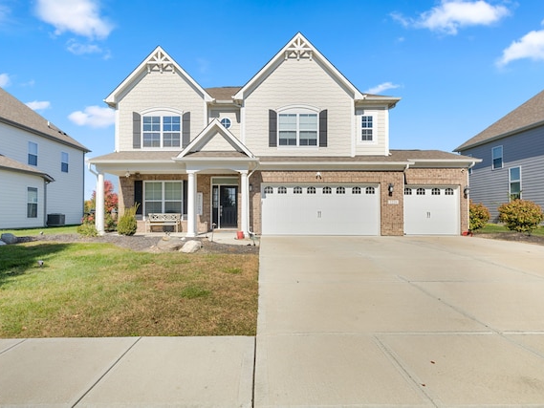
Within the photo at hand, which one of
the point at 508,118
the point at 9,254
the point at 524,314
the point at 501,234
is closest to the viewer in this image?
the point at 524,314

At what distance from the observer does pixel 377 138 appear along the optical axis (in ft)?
50.8

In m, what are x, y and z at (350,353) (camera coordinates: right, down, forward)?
(0.83, 1.58, 3.31)

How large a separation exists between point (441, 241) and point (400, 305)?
29.6ft

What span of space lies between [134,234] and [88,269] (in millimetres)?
6735

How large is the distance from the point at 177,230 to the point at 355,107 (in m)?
10.6

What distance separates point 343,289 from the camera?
560cm

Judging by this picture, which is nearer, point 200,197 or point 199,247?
point 199,247

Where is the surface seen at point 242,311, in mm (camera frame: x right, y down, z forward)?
(-435, 1553, 4481)

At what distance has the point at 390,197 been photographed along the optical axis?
46.4ft

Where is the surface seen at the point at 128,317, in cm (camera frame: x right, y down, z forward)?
(-194, 153, 411)

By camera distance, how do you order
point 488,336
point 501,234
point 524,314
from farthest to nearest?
point 501,234
point 524,314
point 488,336

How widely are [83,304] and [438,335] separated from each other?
15.9ft

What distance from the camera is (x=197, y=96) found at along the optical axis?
14.9 meters

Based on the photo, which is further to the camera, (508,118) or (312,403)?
(508,118)

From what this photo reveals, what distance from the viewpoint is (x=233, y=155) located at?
12719 mm

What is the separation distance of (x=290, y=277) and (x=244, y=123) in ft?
32.8

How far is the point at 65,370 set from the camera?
9.43ft

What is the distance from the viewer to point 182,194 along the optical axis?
14978 mm

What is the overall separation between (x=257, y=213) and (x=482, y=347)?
431 inches

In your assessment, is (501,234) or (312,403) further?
(501,234)

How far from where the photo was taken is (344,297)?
5165mm

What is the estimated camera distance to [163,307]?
4.50 metres
